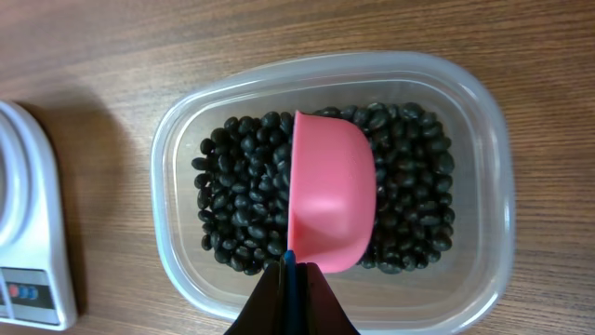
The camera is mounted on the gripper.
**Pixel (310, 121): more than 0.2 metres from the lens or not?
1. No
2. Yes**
1.

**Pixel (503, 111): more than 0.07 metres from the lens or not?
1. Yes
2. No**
1.

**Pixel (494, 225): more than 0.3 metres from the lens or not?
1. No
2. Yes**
1.

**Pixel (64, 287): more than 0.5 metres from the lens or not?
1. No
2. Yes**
1.

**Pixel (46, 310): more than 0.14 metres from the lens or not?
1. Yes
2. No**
1.

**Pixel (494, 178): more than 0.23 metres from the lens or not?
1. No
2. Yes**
1.

